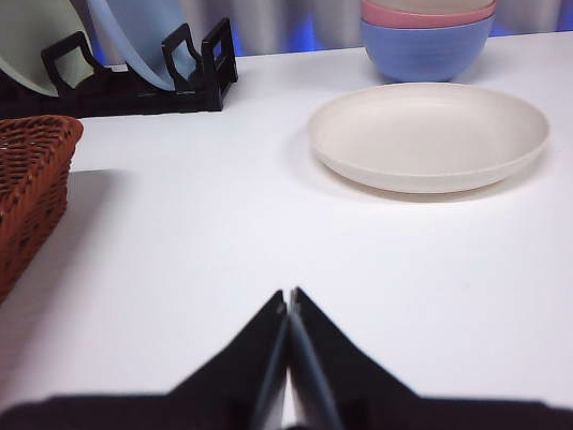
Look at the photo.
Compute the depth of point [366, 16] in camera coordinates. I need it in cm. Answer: 52.3 cm
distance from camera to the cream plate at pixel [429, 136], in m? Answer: 0.438 m
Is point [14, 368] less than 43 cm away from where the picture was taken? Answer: Yes
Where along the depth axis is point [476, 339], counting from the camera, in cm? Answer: 24.9 cm
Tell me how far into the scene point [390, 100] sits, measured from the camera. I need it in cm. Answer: 48.9 cm
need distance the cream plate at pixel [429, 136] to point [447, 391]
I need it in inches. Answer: 10.5 in
